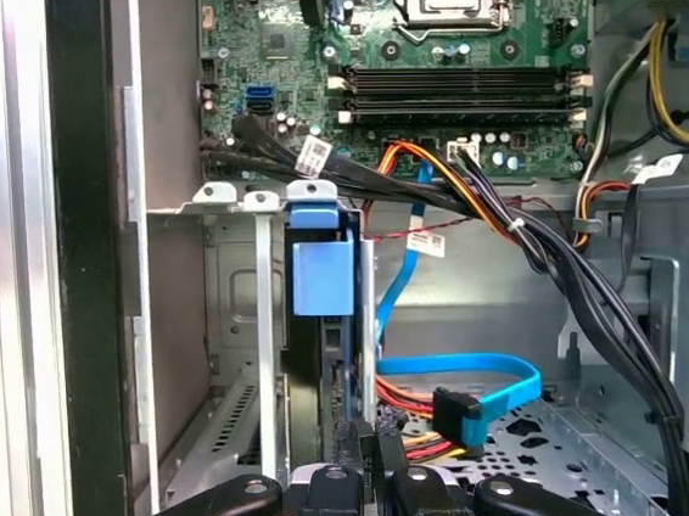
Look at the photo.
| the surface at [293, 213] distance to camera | 0.16 metres |
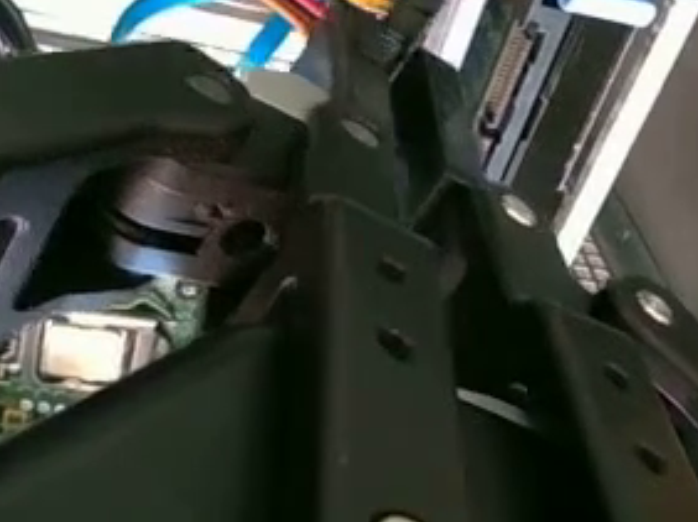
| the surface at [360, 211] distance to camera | 0.10 metres |
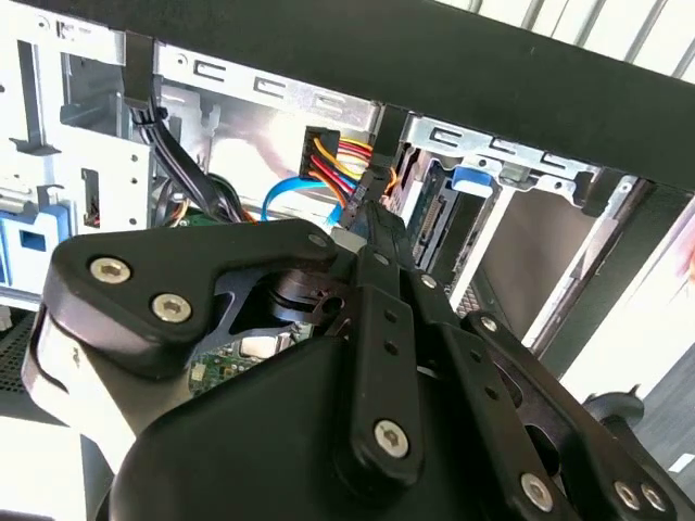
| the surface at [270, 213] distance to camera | 0.36 metres |
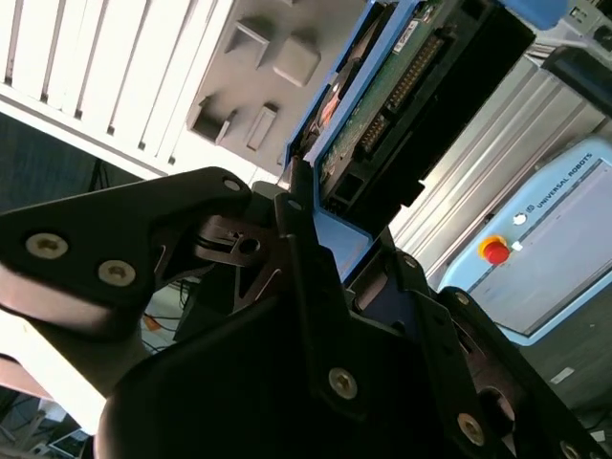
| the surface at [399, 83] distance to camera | 0.12 metres |
